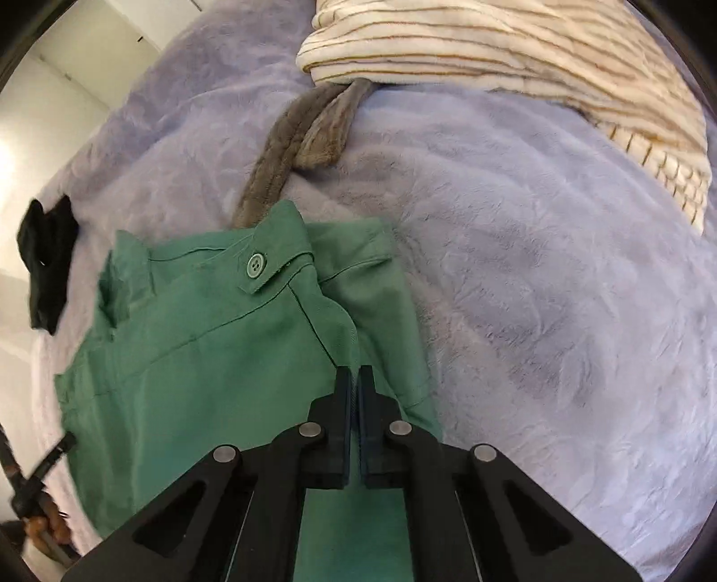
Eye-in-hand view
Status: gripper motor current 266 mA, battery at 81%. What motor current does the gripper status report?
The gripper motor current is 266 mA.
Now determine: the spot at pixel (393, 469) or the grey-brown cloth at (296, 148), which is farther from the camera?
grey-brown cloth at (296, 148)
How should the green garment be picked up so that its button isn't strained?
Pinch a fabric fold, not the button
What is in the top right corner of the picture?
A cream striped cloth
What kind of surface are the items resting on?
A soft lavender-grey blanket
